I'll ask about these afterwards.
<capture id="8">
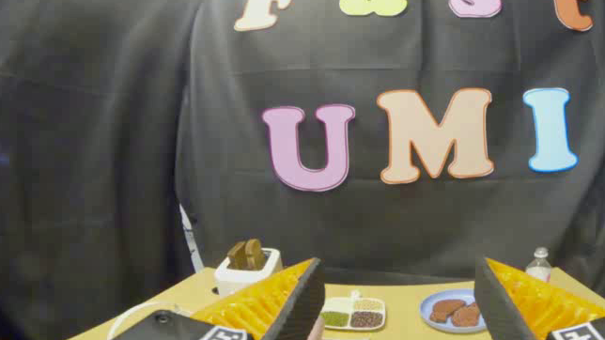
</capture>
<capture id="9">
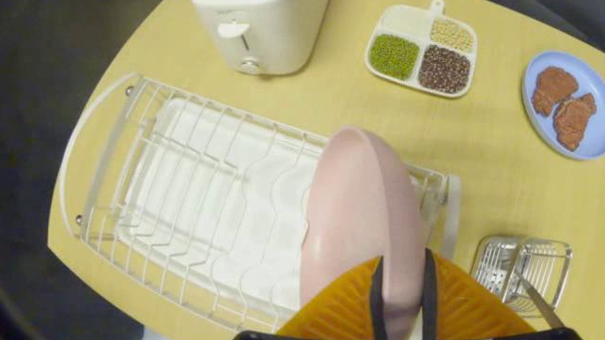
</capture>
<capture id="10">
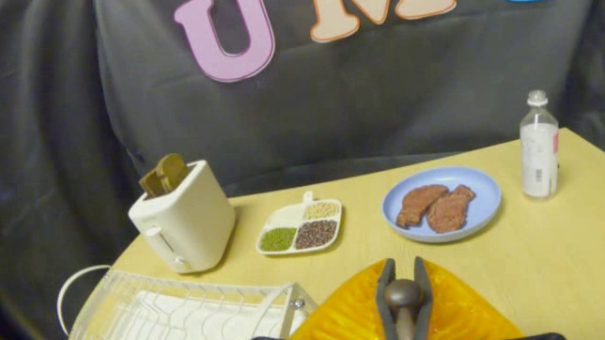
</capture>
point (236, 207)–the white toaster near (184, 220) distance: 25.2cm
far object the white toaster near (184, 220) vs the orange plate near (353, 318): The white toaster
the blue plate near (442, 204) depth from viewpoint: 45.1cm
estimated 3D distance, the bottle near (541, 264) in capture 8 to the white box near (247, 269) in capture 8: 64.1cm
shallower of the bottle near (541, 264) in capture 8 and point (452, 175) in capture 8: The bottle near (541, 264) in capture 8
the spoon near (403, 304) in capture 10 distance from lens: 9.3cm
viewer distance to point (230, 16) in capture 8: 101.8cm
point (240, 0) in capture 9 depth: 26.4cm
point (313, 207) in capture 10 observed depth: 60.0cm
